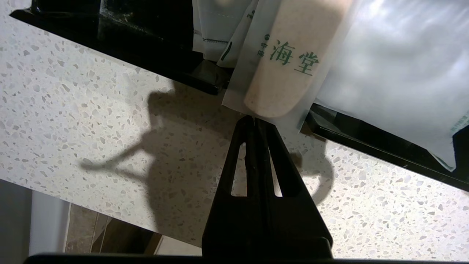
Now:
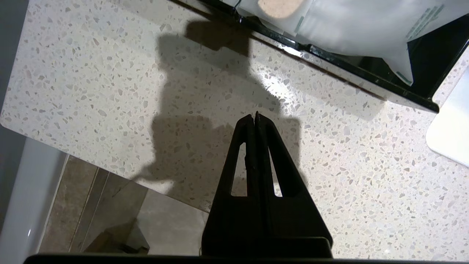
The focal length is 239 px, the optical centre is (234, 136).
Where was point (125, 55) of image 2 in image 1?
[101, 102]
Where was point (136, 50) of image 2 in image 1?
[112, 96]
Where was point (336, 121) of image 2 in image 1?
[350, 166]
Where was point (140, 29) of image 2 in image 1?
[113, 72]
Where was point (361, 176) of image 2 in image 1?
[377, 219]
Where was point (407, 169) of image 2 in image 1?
[432, 213]
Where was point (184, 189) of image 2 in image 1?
[184, 230]
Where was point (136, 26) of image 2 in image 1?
[107, 69]
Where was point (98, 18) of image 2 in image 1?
[63, 61]
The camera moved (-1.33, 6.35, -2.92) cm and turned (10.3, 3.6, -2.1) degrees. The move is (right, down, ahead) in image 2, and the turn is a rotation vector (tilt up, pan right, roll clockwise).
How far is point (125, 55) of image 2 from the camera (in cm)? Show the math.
Same point in image 1: (101, 102)
Lens distortion: small
Without the rotation = (101, 102) rotated by (-10.3, -3.6, 2.1) degrees = (83, 139)
Parallax in y = 139 - 55 = 84 px
Pixels from centre = 139 - 136 = 3 px
Depth = (focal length * move down - pixels from centre * move ahead) / parallax = (239 * 6.35 - 3 * (-2.92)) / 84 = (1517.65 - (-8.76)) / 84 = 1526.41 / 84 = 18.2 cm
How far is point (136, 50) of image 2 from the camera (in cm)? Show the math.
Same point in image 1: (112, 96)
Lens distortion: small
Without the rotation = (112, 96) rotated by (-10.3, -3.6, 2.1) degrees = (95, 134)
Parallax in y = 134 - 50 = 84 px
Pixels from centre = 134 - 136 = -2 px
Depth = (focal length * move down - pixels from centre * move ahead) / parallax = (239 * 6.35 - (-2) * (-2.92)) / 84 = (1517.65 - 5.84) / 84 = 1511.81 / 84 = 18.0 cm
